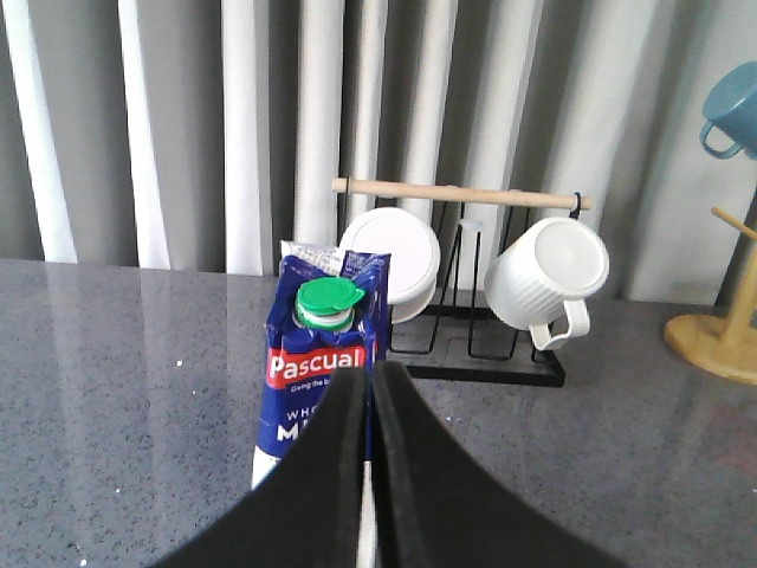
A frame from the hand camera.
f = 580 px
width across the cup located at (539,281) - 11.5 centimeters
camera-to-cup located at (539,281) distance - 48.2 centimeters
